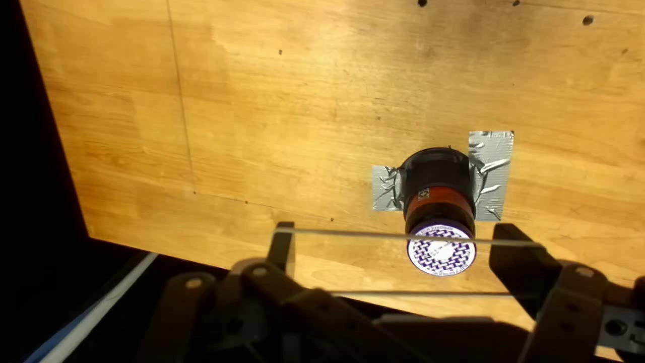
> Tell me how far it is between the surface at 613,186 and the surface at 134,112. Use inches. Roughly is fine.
25 in
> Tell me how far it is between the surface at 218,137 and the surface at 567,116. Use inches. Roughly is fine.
17 in
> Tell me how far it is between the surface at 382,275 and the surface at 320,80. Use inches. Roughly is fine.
12 in
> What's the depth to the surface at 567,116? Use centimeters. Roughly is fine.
40 cm
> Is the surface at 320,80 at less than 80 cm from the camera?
yes
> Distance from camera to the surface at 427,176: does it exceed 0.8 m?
no
